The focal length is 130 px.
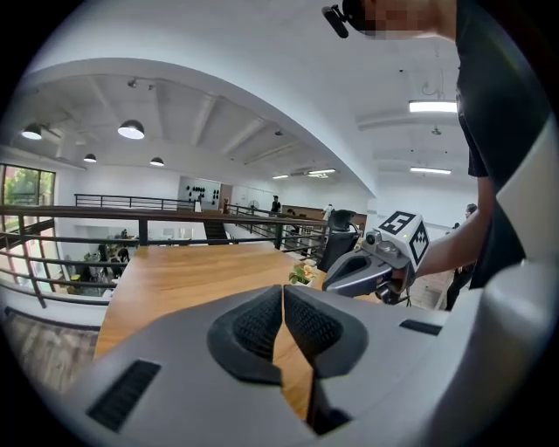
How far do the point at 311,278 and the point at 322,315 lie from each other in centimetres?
49.1

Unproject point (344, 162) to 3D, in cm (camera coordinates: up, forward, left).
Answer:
(110.1, 219.9, -120.7)

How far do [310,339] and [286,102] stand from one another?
1845 millimetres

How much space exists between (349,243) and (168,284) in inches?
44.71

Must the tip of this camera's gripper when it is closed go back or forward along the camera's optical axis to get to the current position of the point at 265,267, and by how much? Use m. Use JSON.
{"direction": "forward", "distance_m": 0.630}

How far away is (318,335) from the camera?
63mm

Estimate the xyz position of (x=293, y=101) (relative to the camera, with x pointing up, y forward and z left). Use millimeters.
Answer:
(1462, 1269, -159)

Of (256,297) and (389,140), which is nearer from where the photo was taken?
(256,297)

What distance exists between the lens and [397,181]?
3783 millimetres

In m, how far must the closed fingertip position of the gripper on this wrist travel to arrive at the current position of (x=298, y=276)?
0.430

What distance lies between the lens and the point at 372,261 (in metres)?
0.179

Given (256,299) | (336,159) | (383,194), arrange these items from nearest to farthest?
(256,299), (336,159), (383,194)

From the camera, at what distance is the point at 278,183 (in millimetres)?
6256

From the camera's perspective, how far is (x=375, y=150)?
322.7 cm

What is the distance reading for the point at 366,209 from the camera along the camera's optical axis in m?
4.541

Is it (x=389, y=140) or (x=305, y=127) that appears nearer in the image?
(x=305, y=127)

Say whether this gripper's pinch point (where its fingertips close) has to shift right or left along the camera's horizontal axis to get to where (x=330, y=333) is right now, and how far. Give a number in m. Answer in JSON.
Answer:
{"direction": "right", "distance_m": 0.019}

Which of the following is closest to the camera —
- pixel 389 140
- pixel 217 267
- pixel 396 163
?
pixel 217 267

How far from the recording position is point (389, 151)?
3017 millimetres

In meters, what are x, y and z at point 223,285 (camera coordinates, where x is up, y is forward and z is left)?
(-0.268, 0.498, 0.239)

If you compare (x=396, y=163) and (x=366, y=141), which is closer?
(x=366, y=141)

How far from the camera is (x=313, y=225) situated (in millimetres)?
1927

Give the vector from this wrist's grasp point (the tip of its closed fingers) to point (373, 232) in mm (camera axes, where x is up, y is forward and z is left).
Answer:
(34, 91, -154)

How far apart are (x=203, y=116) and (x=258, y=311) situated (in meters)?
4.705

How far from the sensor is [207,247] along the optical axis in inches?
34.14

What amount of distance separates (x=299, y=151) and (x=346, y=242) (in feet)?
14.591

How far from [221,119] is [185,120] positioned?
46.64 inches
